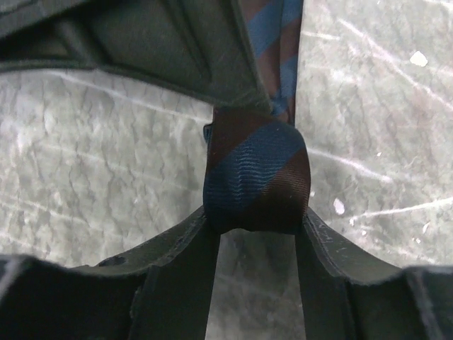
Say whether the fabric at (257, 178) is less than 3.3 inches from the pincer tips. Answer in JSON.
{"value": true}

